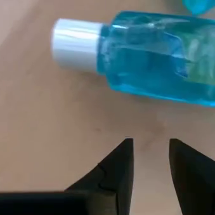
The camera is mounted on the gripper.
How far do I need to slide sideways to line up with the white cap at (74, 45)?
It's 1.5 inches to the left.
